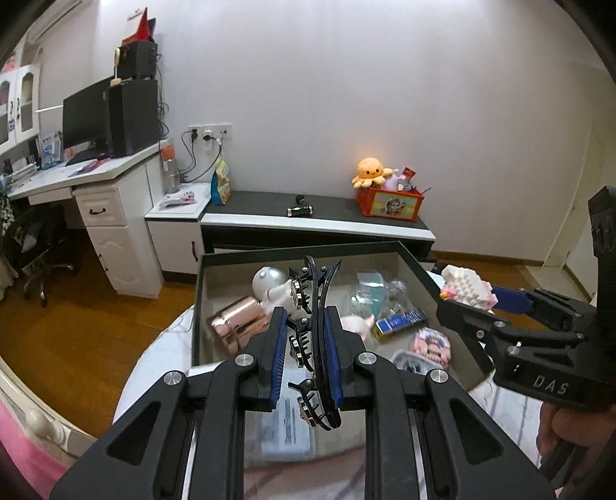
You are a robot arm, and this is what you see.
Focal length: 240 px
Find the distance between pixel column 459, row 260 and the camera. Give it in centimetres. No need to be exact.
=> 166 cm.
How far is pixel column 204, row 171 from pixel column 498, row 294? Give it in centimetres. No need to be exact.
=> 138 cm.
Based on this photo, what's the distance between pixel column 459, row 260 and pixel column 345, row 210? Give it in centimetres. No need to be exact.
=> 119 cm.
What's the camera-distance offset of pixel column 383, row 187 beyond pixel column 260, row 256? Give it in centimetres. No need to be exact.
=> 84 cm.
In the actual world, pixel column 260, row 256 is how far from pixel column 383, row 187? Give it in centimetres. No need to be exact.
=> 102 cm.
